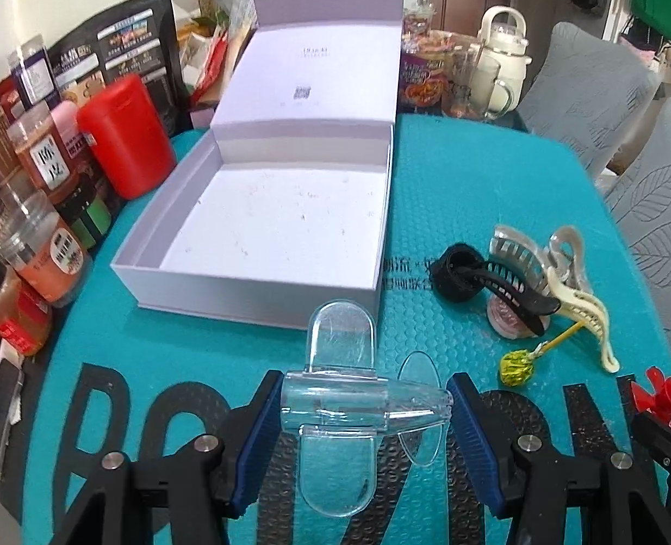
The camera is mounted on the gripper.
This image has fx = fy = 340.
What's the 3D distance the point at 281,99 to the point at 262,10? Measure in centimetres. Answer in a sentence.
The distance from the point at 281,99 to the point at 262,10 is 21.0 centimeters.
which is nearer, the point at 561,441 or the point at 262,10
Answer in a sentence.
Looking at the point at 561,441 and the point at 262,10, what sits nearer the lens is the point at 561,441.
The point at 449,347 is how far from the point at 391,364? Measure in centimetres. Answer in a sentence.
In the real scene, the point at 391,364 and the point at 449,347 are separated by 4.7 centimeters, point to point.
